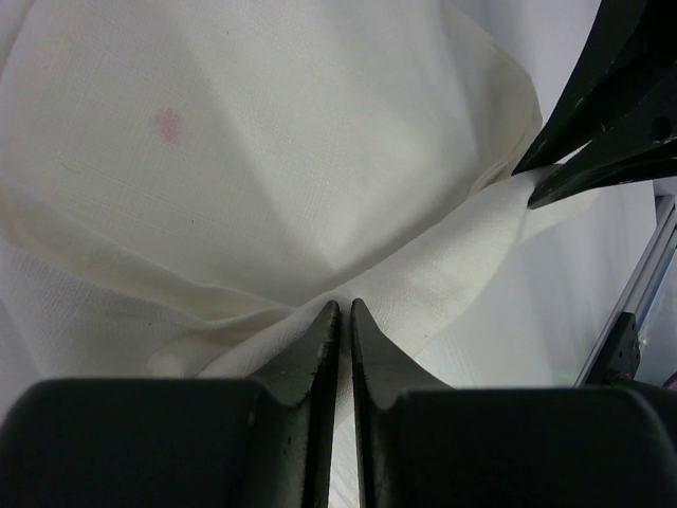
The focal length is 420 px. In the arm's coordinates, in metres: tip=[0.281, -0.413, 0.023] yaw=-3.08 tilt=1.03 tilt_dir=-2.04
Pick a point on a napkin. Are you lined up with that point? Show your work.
Napkin: pixel (264, 159)
Where the gripper would land, going straight down: (338, 306)
Error right in the image ≈ -0.022 m
Error up in the image ≈ 0.052 m
Image right, in the arm's axes = (cos(yaw), sin(yaw)) = (cos(-3.08), sin(-3.08)) = (-0.998, -0.062)
Image up, in the arm's axes = (-sin(yaw), cos(yaw)) = (0.062, -0.998)
Move = error right × image right + error up × image up = -0.022 × (-0.998, -0.062) + 0.052 × (0.062, -0.998) = (0.025, -0.051) m
New position = tip + move = (0.281, -0.413) + (0.025, -0.051) = (0.306, -0.464) m
Length of the move = √(0.025² + (-0.051)²) = 0.057 m
Lined up (within 0.02 m)? 0.057 ≥ 0.02, so no
